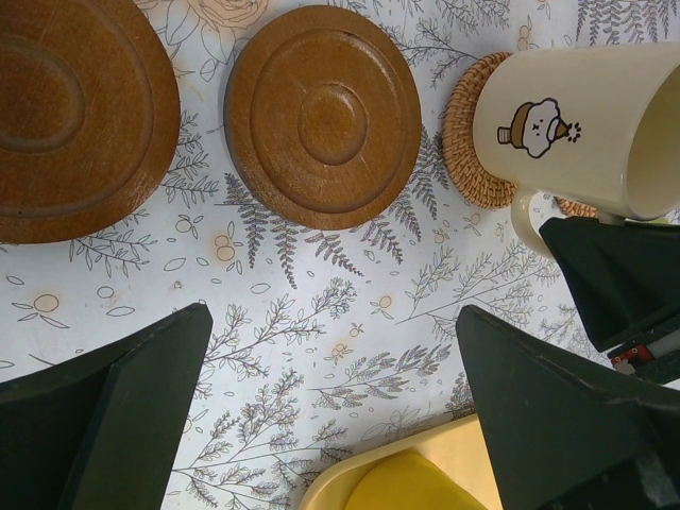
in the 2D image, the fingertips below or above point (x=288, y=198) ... below
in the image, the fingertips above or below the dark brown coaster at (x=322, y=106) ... below
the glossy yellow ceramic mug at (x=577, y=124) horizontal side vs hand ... right
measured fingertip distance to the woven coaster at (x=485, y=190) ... 17 centimetres
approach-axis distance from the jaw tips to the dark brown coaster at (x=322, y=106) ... 11 centimetres
